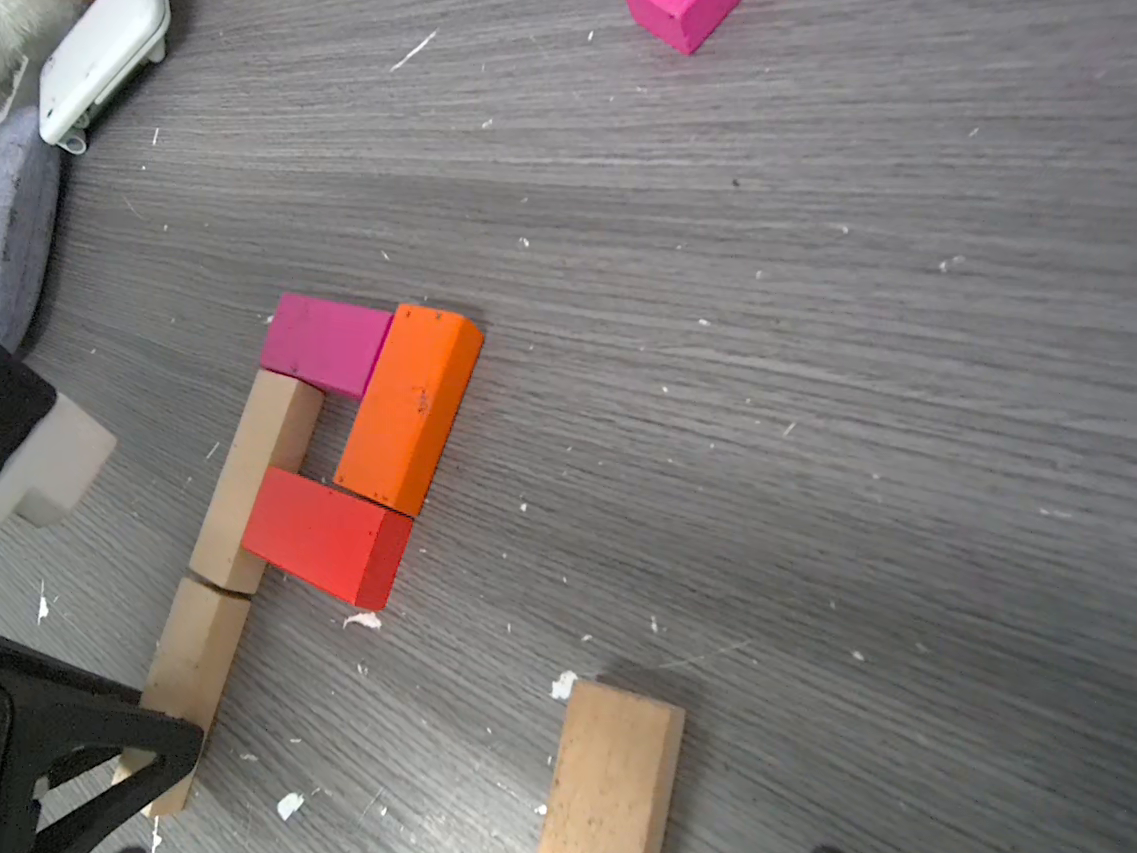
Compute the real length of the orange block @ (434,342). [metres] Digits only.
0.059
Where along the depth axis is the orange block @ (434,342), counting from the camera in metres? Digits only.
0.211
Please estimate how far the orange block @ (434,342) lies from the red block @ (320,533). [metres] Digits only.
0.068
